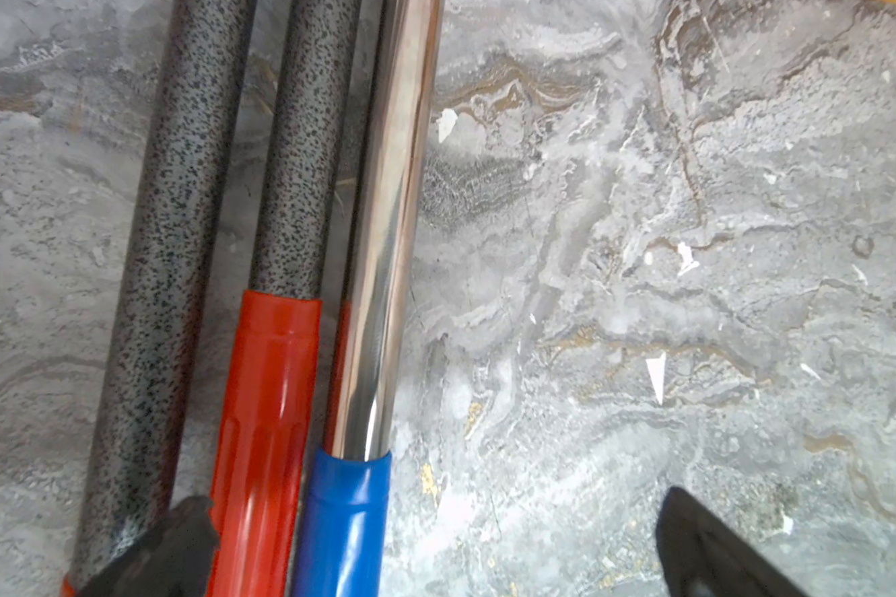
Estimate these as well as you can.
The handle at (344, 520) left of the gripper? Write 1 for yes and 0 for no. 1
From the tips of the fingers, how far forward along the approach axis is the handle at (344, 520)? ~24 millimetres
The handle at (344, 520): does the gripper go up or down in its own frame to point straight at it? down
